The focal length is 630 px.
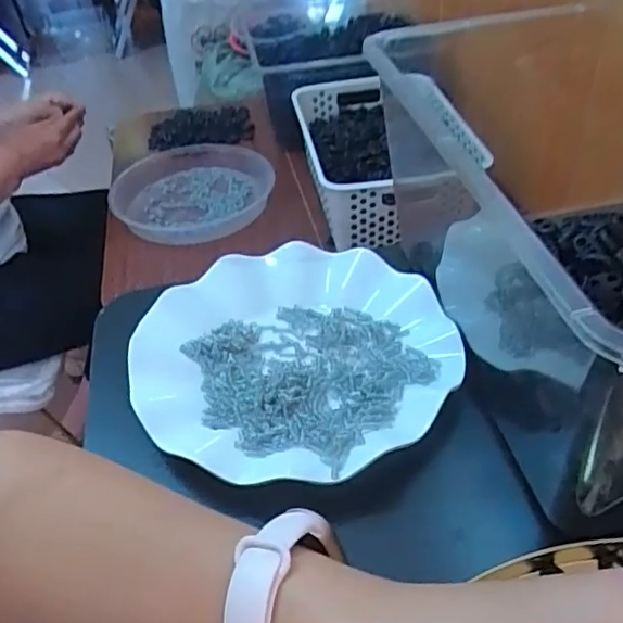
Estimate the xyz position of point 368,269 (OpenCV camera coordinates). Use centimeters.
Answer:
(3.8, -2.8, 42.6)

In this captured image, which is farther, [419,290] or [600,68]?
[600,68]

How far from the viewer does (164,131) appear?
1.16 metres

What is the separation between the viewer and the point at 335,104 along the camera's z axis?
3.271 feet

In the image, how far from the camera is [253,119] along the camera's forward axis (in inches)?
44.51

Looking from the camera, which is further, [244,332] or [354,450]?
[244,332]

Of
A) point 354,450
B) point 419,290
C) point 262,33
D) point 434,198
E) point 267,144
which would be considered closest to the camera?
point 354,450

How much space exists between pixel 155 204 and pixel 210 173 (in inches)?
4.53

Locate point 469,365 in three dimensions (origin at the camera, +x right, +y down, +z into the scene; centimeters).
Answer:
(8.7, 3.0, 35.1)

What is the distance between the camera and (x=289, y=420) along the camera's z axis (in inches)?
13.31

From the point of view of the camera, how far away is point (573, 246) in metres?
0.41

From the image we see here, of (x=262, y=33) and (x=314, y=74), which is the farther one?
(x=262, y=33)

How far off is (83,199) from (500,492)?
0.98 m

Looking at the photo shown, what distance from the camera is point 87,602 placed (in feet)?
0.78

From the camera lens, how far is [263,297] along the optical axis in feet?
1.37

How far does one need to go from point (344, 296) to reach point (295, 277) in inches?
1.45

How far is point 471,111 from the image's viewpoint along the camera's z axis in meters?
1.09

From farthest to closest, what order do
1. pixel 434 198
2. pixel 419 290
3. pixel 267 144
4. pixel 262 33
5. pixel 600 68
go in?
pixel 262 33
pixel 267 144
pixel 434 198
pixel 600 68
pixel 419 290

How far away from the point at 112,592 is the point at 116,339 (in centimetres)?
23.3

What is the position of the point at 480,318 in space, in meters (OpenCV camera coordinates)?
(0.101, 0.004, 0.381)

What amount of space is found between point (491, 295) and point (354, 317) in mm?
87

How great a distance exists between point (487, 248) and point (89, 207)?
86.9 cm

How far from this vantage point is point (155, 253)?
911mm
